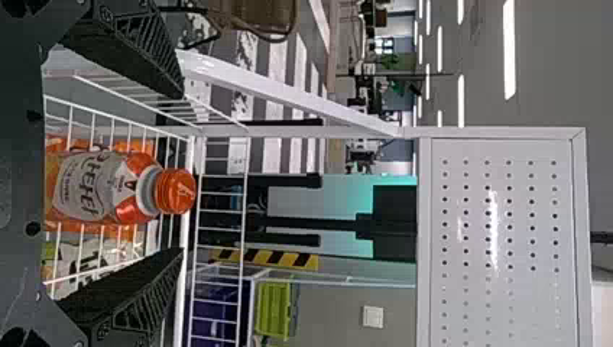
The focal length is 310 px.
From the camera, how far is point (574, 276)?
368 millimetres

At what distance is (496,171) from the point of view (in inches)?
15.40

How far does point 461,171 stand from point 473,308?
17.0cm

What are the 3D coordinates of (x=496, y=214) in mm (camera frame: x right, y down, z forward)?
(236, 53, 387)

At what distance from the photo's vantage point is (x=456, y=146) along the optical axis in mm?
403

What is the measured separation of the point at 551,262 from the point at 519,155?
5.25 inches

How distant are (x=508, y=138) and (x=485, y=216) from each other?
10.2 centimetres

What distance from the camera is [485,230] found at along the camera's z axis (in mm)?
388

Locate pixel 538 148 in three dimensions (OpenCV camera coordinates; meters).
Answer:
(0.287, -0.030, 0.384)

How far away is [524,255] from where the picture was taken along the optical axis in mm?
378

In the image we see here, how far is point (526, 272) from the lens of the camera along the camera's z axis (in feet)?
1.232

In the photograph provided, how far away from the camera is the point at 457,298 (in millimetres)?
387

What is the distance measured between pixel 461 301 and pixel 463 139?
0.204m

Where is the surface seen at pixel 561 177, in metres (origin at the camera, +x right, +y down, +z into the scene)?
(0.310, 0.006, 0.377)

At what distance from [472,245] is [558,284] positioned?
0.105 metres

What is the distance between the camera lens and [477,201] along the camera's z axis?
39.2cm

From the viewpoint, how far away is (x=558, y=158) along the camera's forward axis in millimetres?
379

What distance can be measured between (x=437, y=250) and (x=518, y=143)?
0.551ft
